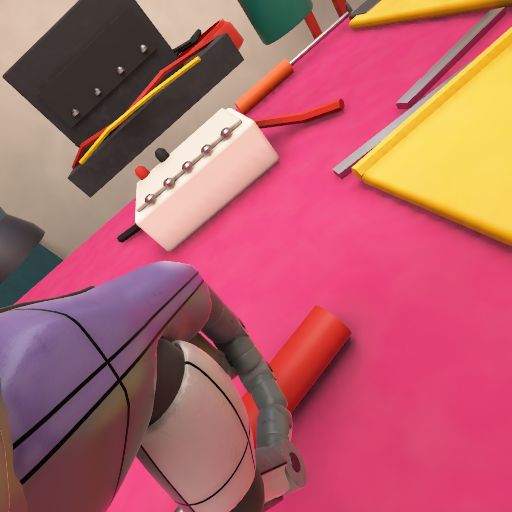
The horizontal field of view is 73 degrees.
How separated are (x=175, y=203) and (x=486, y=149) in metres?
0.367

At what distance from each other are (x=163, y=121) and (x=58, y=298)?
1.279m

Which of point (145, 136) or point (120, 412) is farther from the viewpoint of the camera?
point (145, 136)

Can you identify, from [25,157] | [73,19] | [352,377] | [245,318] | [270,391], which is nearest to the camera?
[270,391]

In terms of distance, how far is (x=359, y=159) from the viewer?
0.374 metres

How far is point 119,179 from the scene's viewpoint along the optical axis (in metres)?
2.479

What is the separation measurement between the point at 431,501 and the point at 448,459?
21 millimetres

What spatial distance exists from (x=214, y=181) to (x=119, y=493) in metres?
0.368

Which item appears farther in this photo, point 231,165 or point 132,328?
point 231,165

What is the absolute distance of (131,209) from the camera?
2.737ft

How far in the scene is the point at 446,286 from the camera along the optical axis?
22.9 centimetres

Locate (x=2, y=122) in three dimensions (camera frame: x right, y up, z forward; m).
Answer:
(-1.561, 0.822, 2.131)

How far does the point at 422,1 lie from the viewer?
20.64 inches

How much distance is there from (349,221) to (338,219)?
0.014 meters

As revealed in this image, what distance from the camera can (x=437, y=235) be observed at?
0.259 m

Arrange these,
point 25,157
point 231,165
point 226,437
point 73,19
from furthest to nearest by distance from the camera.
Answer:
point 25,157 > point 73,19 > point 231,165 > point 226,437

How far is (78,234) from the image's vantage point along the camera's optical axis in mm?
2585

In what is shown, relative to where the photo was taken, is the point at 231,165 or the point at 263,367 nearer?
the point at 263,367

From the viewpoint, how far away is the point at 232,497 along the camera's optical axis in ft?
0.300

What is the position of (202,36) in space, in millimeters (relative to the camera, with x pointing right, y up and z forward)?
(-247, 1014, 1599)

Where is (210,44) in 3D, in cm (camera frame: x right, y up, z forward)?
(-16.2, 75.3, 123.3)

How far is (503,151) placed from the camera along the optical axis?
253 millimetres

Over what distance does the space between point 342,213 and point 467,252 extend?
0.129m
